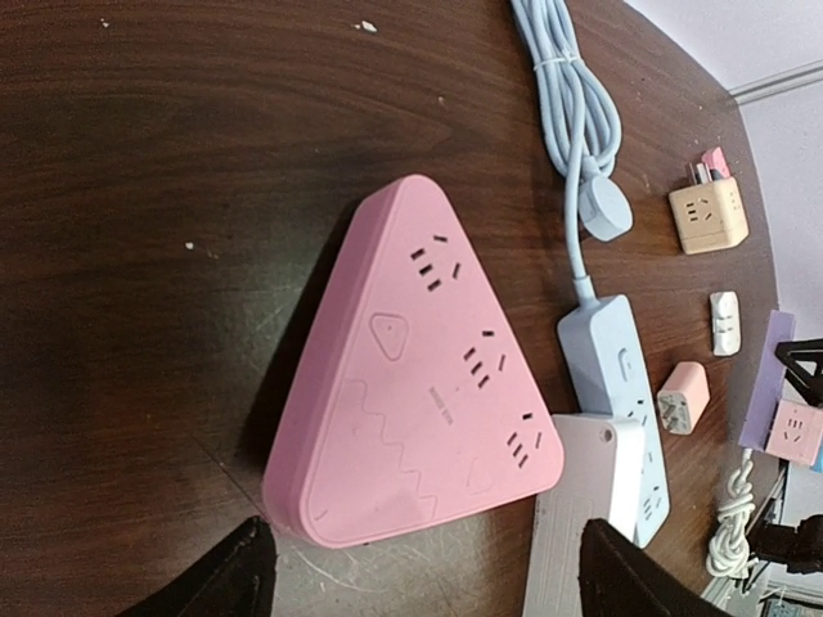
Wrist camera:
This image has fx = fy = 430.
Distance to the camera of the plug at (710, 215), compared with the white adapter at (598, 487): farther.
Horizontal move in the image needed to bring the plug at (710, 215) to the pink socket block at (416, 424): left.
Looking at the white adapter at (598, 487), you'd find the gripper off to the left in this shot.
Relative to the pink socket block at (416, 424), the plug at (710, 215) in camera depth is farther.
